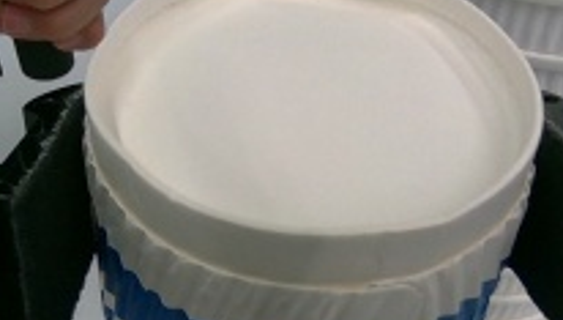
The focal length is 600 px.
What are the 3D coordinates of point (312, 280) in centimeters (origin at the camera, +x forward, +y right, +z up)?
(6.5, 0.3, -1.3)

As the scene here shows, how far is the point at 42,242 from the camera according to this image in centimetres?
7.5

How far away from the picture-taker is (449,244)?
6.8 centimetres

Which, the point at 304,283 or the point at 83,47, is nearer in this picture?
the point at 304,283

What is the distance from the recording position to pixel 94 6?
9.31 inches

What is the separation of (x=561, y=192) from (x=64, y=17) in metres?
0.199

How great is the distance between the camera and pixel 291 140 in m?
0.074

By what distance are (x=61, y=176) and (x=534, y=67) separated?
0.105 meters

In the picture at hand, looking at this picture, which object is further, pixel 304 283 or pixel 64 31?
pixel 64 31

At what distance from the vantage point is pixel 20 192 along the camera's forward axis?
0.069m

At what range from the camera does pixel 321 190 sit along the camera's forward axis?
2.74 inches

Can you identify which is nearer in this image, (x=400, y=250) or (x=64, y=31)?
(x=400, y=250)

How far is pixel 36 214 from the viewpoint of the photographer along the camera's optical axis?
0.073 meters

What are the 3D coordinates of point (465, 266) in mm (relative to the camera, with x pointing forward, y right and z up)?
(72, 22, -13)

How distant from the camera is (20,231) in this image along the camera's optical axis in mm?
69

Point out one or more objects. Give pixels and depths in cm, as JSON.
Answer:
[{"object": "cup", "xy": [307, 239], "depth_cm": 6.2}]
